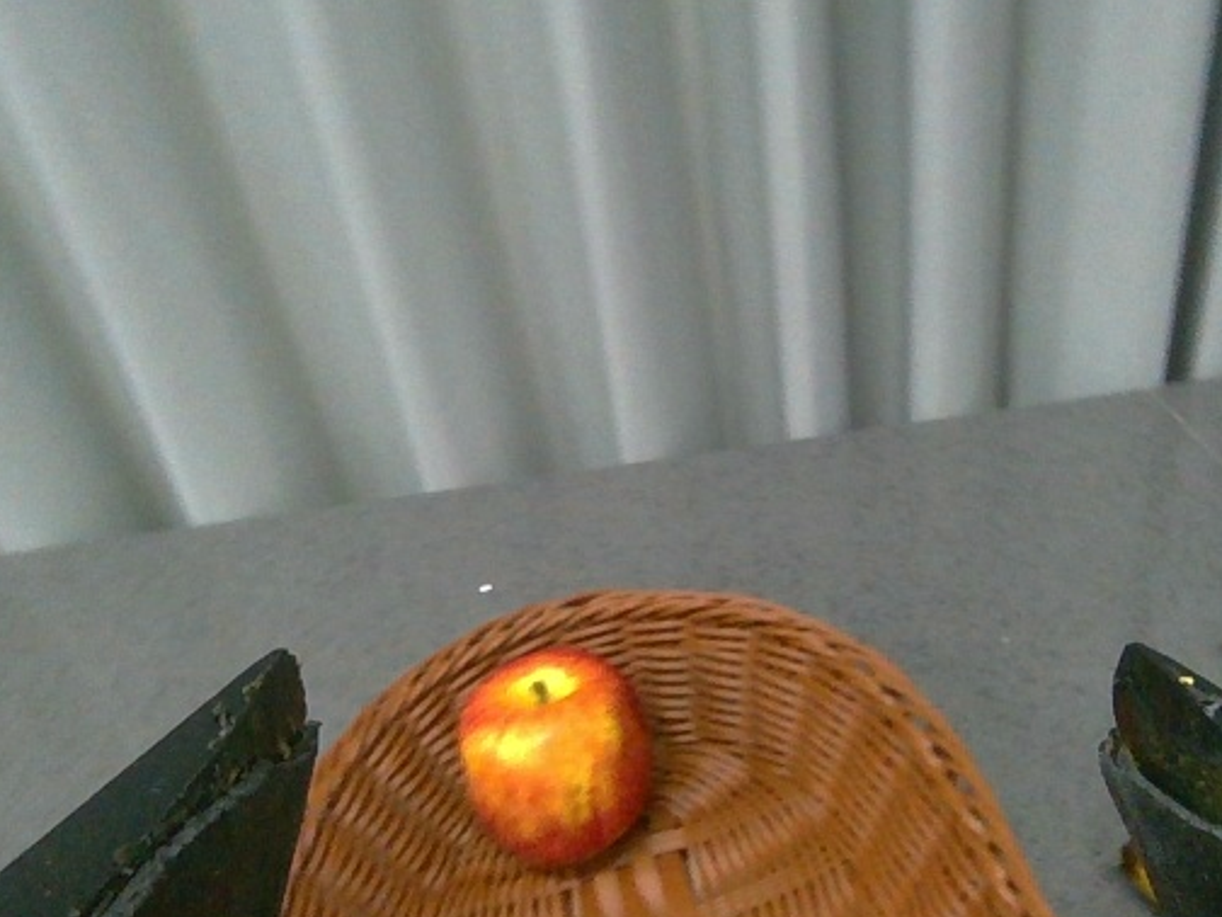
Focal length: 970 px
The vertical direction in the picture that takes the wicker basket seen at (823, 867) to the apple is up.
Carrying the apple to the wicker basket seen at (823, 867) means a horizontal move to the right in the frame.
